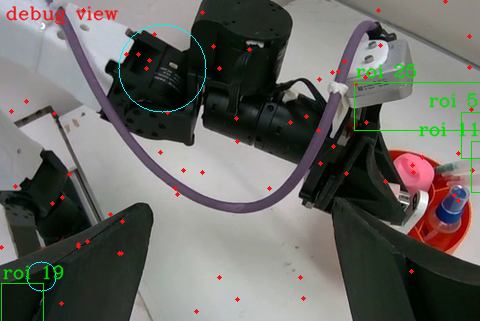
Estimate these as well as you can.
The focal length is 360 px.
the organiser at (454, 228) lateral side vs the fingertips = Right
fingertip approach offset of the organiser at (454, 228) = 10 centimeters
